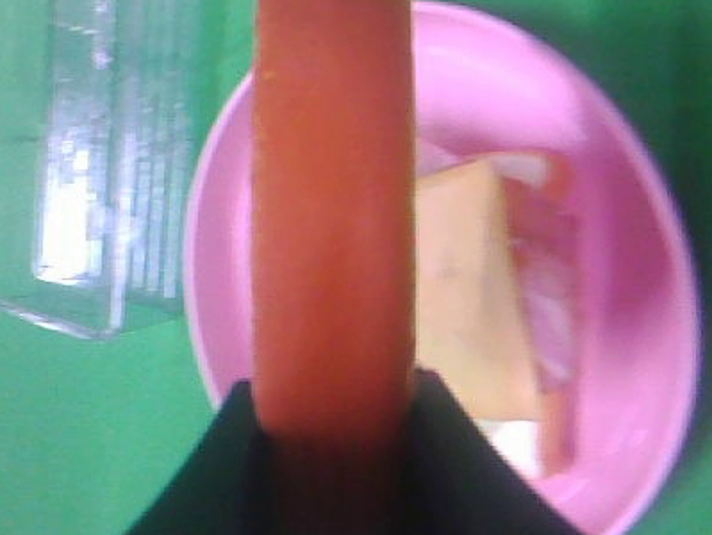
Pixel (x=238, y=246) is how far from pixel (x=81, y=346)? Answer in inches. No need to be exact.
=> Measured point to point, pixel (x=81, y=346) and pixel (x=238, y=246) are 5 inches apart.
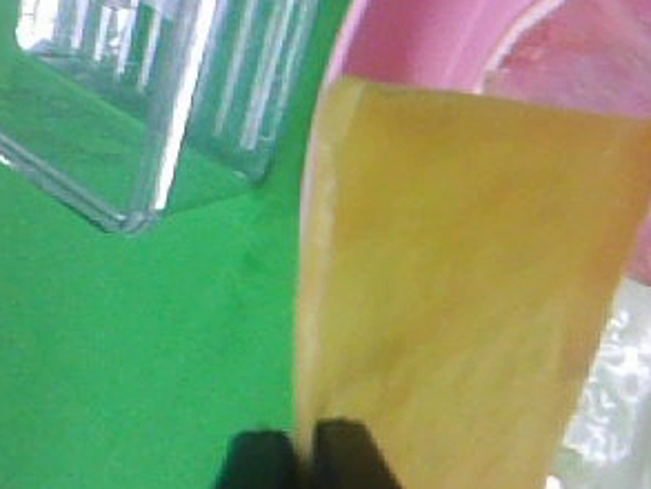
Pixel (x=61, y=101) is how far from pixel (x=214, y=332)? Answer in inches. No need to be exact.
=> Measured point to point, pixel (x=214, y=332) and pixel (x=61, y=101) are 3 inches apart.
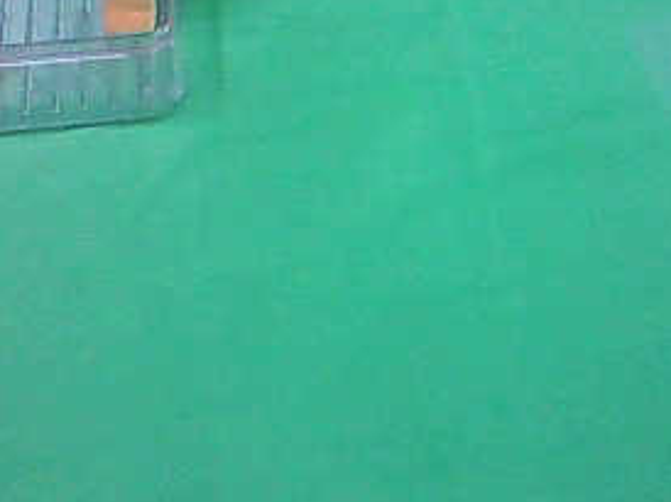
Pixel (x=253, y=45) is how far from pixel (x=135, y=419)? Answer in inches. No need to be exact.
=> Measured point to point, pixel (x=135, y=419) and pixel (x=253, y=45) are 6 inches apart.
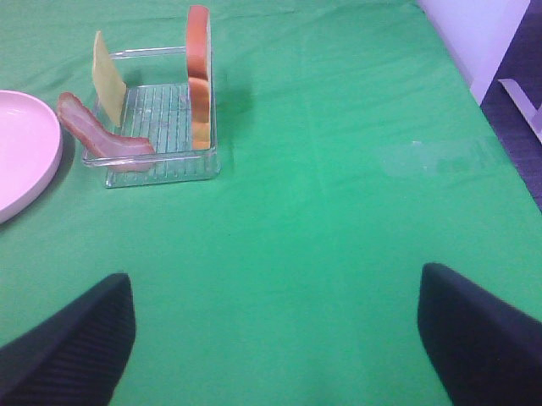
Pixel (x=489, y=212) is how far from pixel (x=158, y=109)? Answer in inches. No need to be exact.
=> Measured point to point, pixel (x=158, y=109) and pixel (x=489, y=212) are 15 inches apart.
